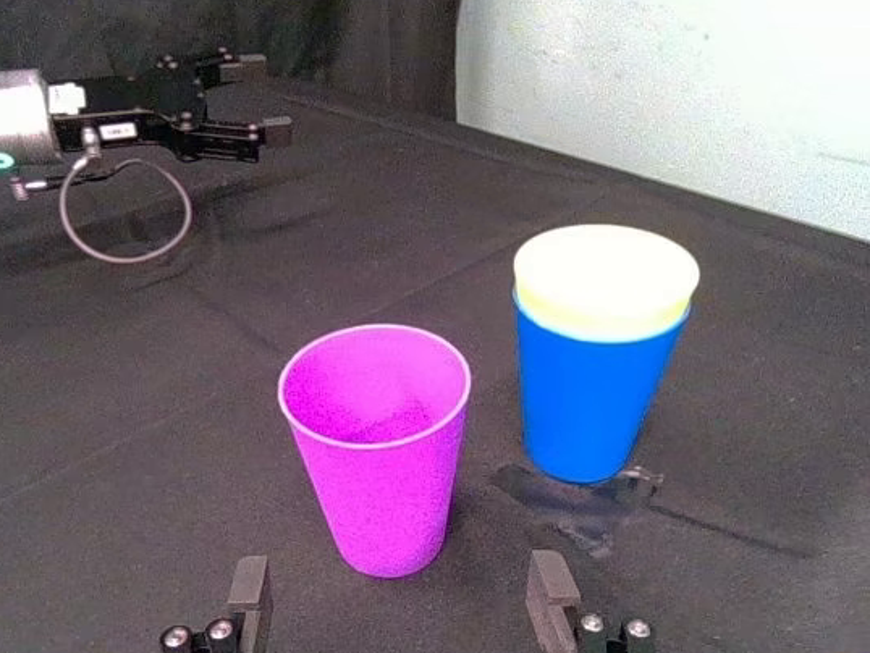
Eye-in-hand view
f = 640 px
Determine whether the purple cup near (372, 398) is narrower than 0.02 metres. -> Nope
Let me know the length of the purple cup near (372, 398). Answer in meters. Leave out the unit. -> 0.092
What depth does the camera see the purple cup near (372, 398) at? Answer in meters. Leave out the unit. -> 0.252
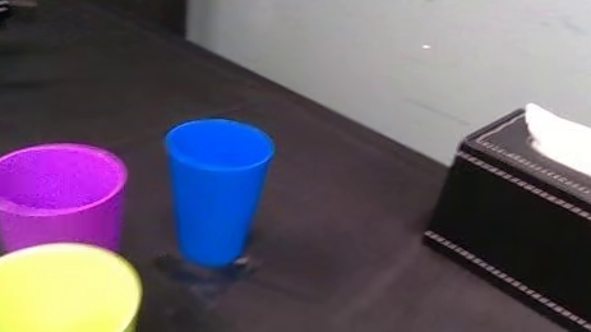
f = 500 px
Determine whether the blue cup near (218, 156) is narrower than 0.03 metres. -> Nope
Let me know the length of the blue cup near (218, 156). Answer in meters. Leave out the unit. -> 0.095
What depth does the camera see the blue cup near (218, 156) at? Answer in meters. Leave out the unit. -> 0.351
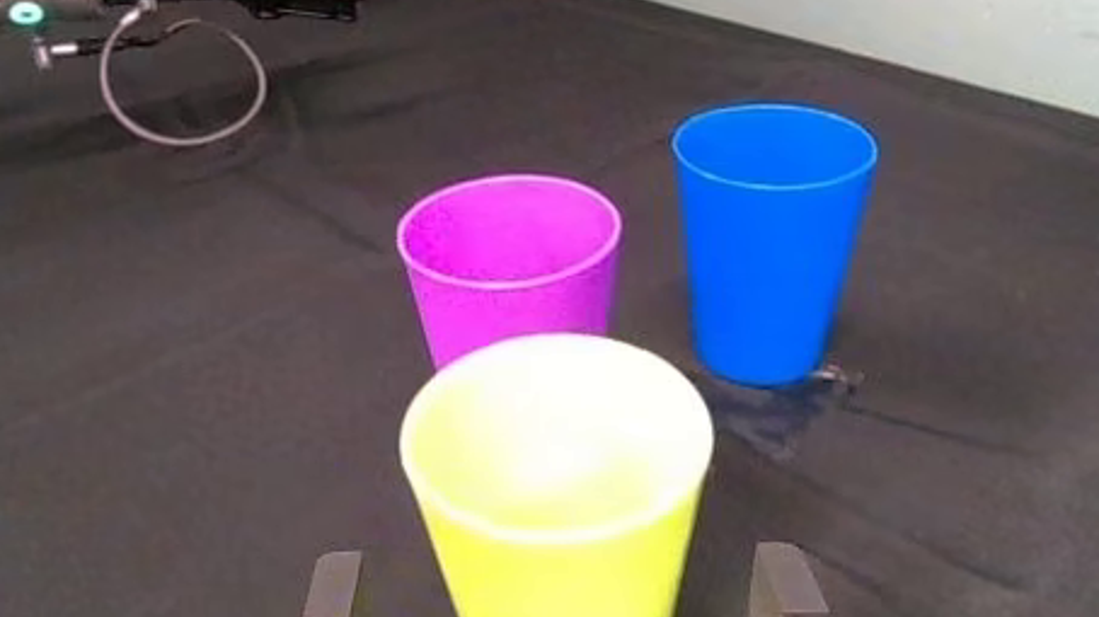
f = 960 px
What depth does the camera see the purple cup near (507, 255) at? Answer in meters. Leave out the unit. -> 0.309
